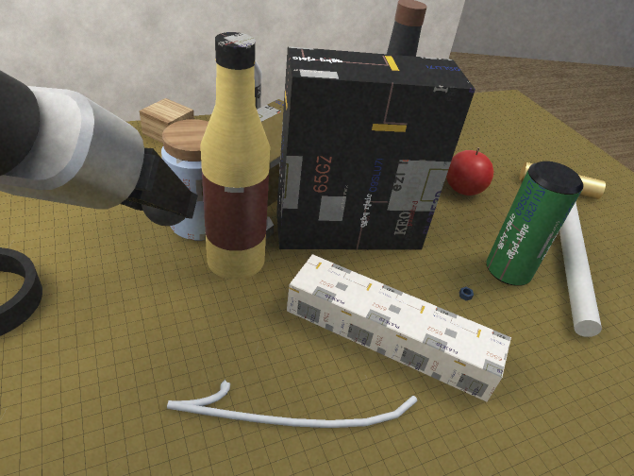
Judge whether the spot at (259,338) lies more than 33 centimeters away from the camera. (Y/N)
Y
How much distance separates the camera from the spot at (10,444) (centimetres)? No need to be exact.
about 37 centimeters
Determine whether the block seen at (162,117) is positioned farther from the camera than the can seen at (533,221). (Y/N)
Y
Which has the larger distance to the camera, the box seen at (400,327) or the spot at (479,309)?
the spot at (479,309)
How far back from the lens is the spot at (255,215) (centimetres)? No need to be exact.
about 46 centimeters
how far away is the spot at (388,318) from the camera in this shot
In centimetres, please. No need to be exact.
about 44 centimeters
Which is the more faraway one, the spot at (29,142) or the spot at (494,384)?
the spot at (494,384)
